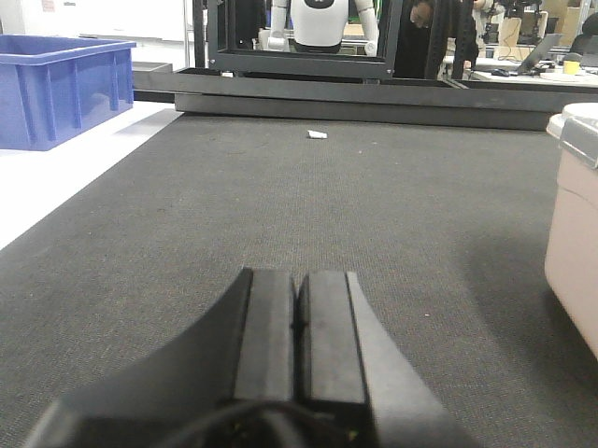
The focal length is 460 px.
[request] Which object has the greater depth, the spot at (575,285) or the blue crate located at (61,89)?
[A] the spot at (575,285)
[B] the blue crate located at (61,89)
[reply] B
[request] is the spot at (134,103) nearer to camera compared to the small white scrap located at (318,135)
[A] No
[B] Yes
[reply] A
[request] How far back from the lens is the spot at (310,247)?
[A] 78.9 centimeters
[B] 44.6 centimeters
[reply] B
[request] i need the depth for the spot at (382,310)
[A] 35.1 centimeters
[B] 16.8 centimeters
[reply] A
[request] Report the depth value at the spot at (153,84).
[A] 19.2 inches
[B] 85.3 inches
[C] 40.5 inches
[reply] C
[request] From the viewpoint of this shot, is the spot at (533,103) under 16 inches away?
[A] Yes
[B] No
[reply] B
